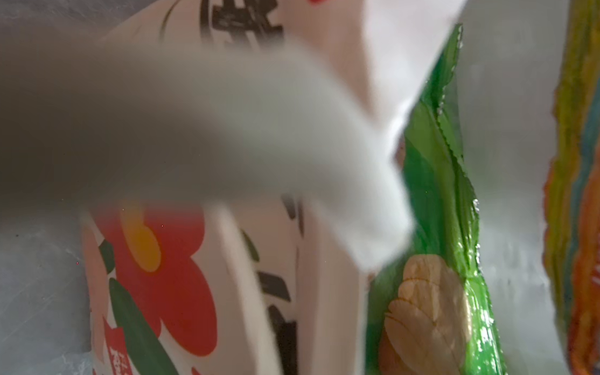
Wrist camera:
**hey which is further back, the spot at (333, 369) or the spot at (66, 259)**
the spot at (66, 259)

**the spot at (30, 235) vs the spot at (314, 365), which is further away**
the spot at (30, 235)

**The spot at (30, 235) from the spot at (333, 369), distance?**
291 mm

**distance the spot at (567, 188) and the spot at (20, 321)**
327 mm

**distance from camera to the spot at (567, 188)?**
93 mm

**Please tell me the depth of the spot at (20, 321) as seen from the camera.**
266 mm

